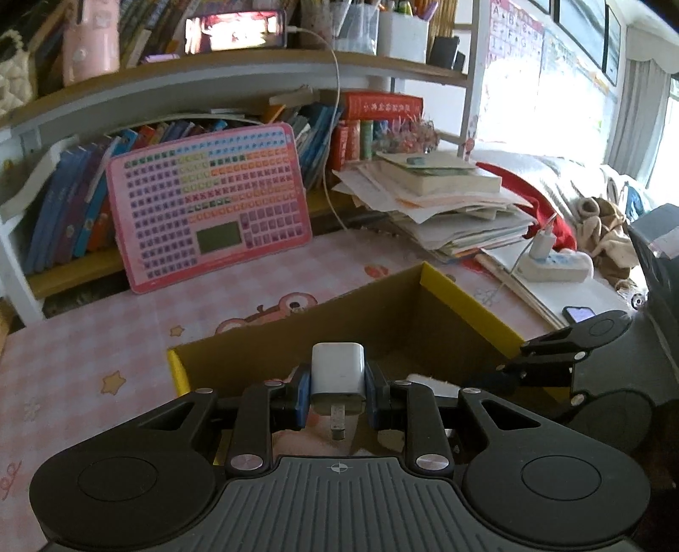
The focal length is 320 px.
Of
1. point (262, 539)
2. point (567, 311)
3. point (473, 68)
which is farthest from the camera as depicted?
point (473, 68)

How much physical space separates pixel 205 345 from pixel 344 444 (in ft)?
0.410

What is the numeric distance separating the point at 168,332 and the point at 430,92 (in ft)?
3.024

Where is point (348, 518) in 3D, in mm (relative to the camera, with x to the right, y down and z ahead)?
(1, 39, 45)

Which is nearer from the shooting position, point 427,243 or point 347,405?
point 347,405

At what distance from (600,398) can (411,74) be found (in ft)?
2.358

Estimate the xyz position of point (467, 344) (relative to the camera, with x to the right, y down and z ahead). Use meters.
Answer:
(0.114, 0.047, 0.269)

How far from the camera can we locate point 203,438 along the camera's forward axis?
7.3cm

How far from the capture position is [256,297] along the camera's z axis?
42.8cm

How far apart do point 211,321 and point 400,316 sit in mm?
238

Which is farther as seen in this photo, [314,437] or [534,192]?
[534,192]

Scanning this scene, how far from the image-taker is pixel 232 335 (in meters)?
0.217

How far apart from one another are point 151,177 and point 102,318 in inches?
8.77

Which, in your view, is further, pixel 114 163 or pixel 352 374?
pixel 114 163

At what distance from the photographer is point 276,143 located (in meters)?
0.481

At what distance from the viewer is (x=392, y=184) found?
1.749 feet

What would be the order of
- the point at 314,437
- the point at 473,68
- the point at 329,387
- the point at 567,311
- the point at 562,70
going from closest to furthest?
the point at 329,387, the point at 314,437, the point at 567,311, the point at 473,68, the point at 562,70

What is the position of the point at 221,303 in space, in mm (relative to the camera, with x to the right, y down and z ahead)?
(-165, 15, 414)

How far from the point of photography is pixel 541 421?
0.221 ft

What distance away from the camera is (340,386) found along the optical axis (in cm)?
12.3

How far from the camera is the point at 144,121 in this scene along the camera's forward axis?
0.394 m

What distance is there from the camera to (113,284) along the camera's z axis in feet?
1.442

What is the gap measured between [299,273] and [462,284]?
0.837 feet
